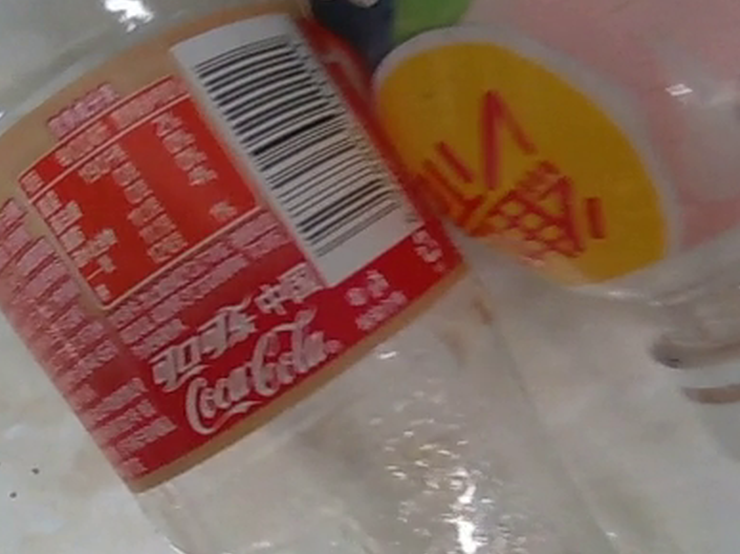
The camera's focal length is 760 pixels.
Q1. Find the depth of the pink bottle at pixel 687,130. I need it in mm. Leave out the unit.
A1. 83

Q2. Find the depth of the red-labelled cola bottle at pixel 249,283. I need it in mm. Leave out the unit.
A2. 89

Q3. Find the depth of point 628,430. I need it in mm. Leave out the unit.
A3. 150

